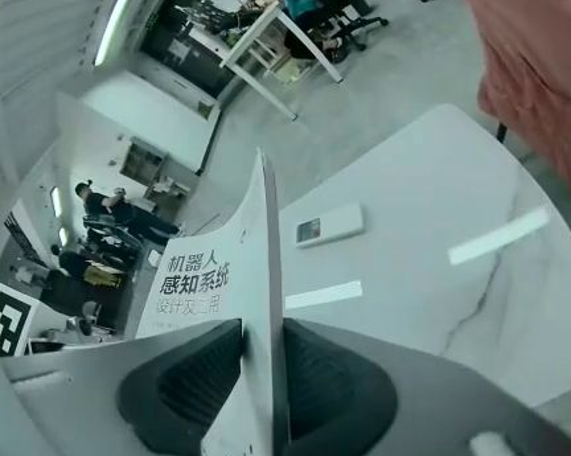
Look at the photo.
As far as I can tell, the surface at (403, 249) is 31 cm from the camera.
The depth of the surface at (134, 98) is 250 cm.
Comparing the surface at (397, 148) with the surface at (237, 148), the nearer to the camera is the surface at (397, 148).
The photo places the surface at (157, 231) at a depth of 239 cm.
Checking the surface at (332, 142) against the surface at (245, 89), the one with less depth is the surface at (332, 142).
